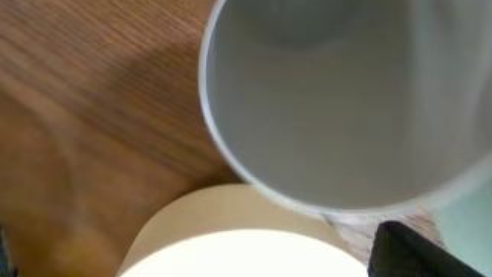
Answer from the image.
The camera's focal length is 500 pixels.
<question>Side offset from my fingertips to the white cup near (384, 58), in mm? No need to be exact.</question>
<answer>Right by 62 mm</answer>
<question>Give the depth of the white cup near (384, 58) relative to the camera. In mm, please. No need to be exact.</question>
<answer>161 mm</answer>
